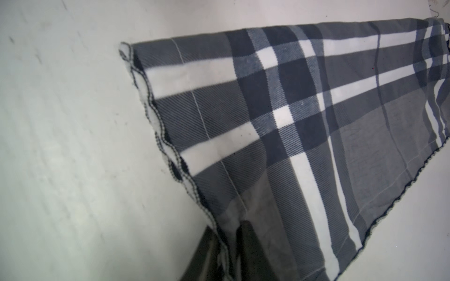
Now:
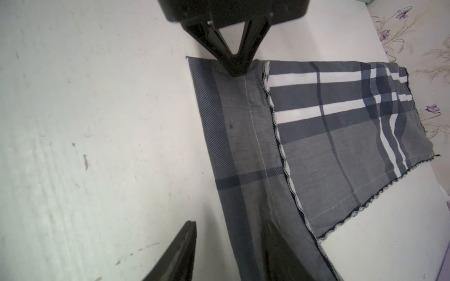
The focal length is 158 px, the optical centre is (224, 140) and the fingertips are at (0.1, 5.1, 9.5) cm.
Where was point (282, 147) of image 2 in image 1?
[347, 128]
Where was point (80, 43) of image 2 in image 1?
out of view
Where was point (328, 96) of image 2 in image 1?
[383, 63]
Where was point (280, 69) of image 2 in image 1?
[344, 32]
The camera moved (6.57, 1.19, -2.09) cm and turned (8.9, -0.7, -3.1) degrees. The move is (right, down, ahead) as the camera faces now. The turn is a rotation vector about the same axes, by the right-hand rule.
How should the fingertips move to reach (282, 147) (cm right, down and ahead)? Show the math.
In image 1: (347, 128)
Lens distortion: small
Without the rotation = (347, 128) rotated by (-8.9, 0.7, 3.1) degrees = (350, 159)
Shift in x = 350 - 282 = 68 px
Pixels from centre = 350 - 224 = 126 px
Depth = (focal length * move right - pixels from centre * move ahead) / shift = (158 * 6.57 - 126 * (-2.09)) / 68 = (1038.06 - (-263.34)) / 68 = 1301.4 / 68 = 19.1 cm
Right of the camera = (x - centre x) * depth / focal length = (282 - 224) * 19.1 / 158 = 7.0 cm
Down from the camera = (y - centre y) * depth / focal length = (147 - 140) * 19.1 / 158 = 0.8 cm
From the fingertips = (right, down, depth) - fingertips = (7.0, 0.8, 19.1) - (0.1, 5.1, 9.5) = (6.9, -4.3, 9.6) cm
Between the fingers? no
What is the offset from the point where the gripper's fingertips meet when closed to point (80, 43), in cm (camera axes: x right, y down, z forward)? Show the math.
In image 1: out of view, so can't triangulate
Estimated depth ~ 12.2 cm
Right of the camera ~ -11.2 cm
Down from the camera ~ -7.0 cm
From the fingertips = (right, down, depth) - fingertips = (-11.2, -7.0, 12.2) - (0.1, 5.1, 9.5) = (-11.3, -12.1, 2.7) cm
Between the fingers? no
